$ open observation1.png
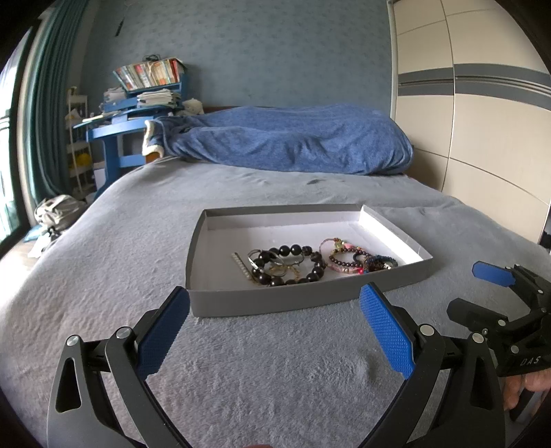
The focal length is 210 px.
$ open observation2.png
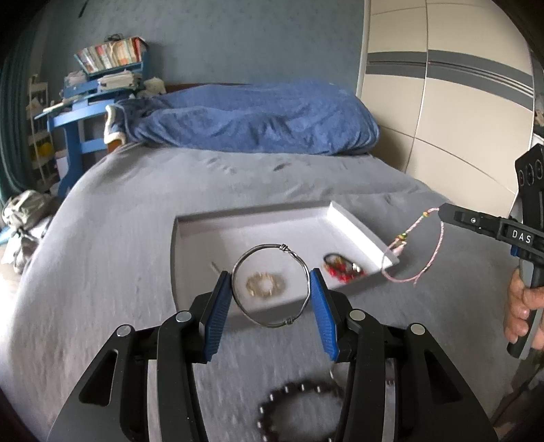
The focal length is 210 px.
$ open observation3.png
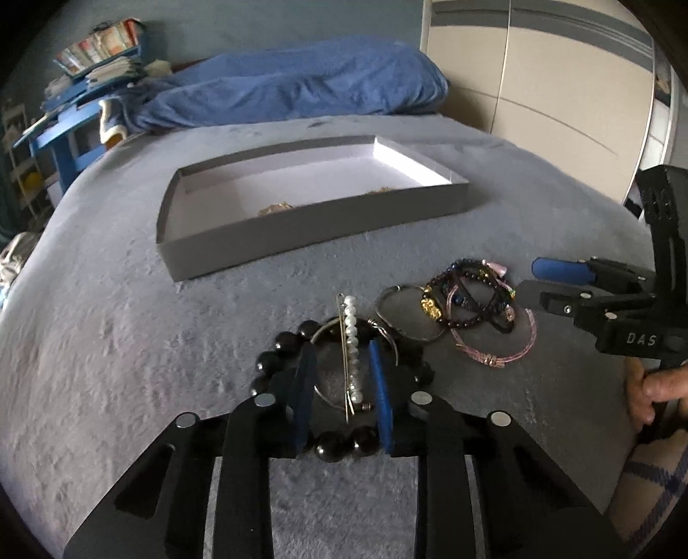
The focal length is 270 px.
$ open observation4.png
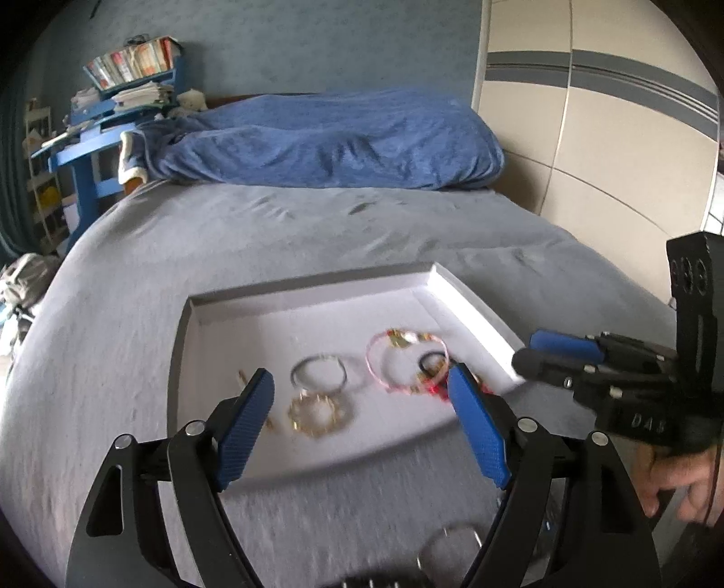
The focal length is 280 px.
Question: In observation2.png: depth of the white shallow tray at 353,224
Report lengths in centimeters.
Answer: 35.4

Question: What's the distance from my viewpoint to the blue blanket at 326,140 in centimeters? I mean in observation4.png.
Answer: 79.7

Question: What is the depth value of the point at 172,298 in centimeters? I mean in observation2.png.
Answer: 21.9

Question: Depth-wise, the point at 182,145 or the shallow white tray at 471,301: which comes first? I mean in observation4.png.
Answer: shallow white tray at 471,301

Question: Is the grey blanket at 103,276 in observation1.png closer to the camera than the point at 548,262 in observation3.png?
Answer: nope

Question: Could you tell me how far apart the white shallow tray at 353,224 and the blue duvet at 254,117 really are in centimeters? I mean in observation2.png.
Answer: 76.5

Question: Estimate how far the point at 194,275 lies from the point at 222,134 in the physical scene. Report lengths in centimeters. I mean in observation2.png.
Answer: 77.8

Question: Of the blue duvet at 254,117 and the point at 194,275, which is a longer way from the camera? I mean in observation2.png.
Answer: blue duvet at 254,117

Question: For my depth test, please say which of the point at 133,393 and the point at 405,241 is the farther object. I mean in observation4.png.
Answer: point at 405,241

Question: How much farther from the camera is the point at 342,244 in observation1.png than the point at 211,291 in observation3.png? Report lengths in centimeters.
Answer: 13.7

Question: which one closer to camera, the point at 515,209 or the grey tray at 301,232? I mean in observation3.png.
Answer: grey tray at 301,232

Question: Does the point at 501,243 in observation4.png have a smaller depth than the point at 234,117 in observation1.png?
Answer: yep

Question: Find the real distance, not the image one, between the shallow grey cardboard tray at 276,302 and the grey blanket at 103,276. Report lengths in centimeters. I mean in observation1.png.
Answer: 22.1

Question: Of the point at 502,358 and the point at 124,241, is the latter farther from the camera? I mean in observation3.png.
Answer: yep

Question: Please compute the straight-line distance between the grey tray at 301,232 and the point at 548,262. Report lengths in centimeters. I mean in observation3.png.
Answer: 20.3

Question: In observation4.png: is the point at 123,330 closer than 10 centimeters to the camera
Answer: nope

